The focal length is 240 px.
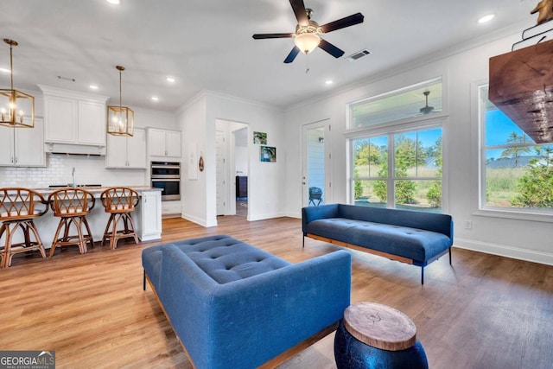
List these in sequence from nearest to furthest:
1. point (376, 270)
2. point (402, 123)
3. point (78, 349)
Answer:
point (78, 349)
point (376, 270)
point (402, 123)

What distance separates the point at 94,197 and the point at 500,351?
4.69 m

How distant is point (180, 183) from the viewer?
256 inches

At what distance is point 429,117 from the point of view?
379cm

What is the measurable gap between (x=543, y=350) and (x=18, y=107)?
8256 mm

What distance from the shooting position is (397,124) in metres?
4.17

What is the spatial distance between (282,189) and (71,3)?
5029 mm

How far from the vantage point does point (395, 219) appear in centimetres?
322

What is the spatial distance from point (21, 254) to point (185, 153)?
3.61 meters

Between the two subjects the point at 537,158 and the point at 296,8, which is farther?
the point at 537,158

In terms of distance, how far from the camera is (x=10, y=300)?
6.86 feet

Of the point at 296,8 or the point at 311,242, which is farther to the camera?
the point at 311,242

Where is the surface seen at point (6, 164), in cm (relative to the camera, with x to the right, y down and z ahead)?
(-527, -39, 460)

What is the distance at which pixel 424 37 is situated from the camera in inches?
127

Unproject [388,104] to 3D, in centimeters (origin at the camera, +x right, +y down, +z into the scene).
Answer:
(211, -150, 445)

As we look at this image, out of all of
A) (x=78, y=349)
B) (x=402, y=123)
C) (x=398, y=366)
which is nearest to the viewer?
(x=398, y=366)

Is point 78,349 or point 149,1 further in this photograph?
point 149,1

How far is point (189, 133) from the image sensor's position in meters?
5.90

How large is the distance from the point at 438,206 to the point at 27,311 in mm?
5077

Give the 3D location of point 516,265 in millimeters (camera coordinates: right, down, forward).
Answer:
(2850, 965, 2801)

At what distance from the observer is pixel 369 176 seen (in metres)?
4.72

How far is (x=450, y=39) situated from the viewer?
3293 millimetres

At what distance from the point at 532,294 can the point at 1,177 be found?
837cm
